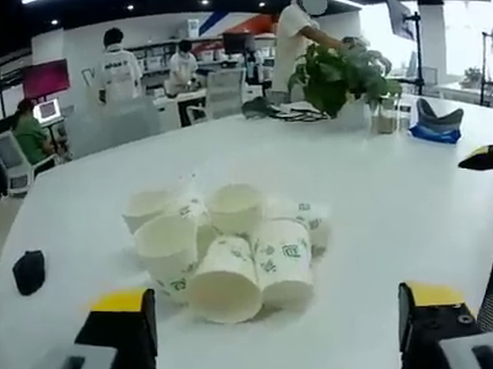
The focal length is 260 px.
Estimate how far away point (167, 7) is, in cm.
418.4
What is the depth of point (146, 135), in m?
1.053
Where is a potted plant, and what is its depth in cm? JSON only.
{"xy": [346, 76], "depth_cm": 77.4}
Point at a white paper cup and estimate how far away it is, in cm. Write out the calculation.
Pixel: (236, 204)
Edges: (208, 209), (262, 209)
Span in pixels = 262 - 208 = 54 px
Physical span ~ 6.3 cm
Depth = focal length * physical span / span in pixels = 260 * 6.3 / 54 = 30.3 cm
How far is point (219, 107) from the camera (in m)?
2.450
